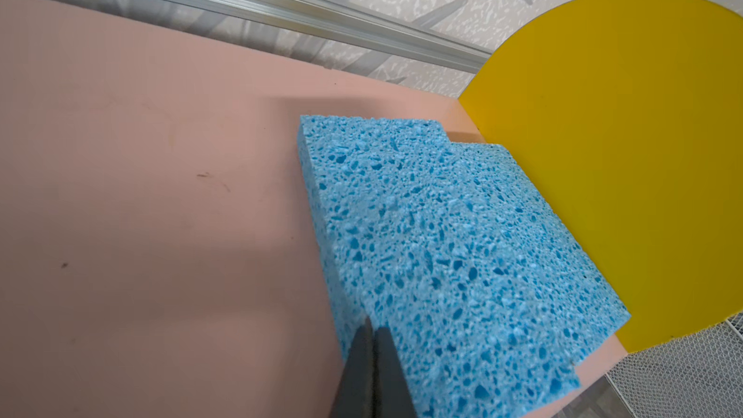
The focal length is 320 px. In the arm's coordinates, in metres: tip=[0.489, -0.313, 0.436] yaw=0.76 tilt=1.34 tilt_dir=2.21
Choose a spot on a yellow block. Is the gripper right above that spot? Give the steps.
Yellow block: pixel (641, 99)
Spot straight below the gripper: (346, 369)
Gap right in the picture: about 0.130 m
Gap up in the picture: about 0.116 m
Picture right, in the arm's axes = (cos(yaw), sin(yaw)) = (cos(0.76), sin(0.76)) = (0.725, 0.689)
Picture up, in the arm's axes = (-sin(yaw), cos(yaw)) = (-0.689, 0.725)
Move = gap right * picture right + gap up * picture up = 0.130 * (0.725, 0.689) + 0.116 * (-0.689, 0.725) = (0.014, 0.174) m
New position = tip + move = (0.489, -0.313) + (0.014, 0.174) = (0.503, -0.139) m
Length of the move = sqrt(0.014^2 + 0.174^2) = 0.175 m
Lined up (within 0.02 m)? 0.175 >= 0.02, so no
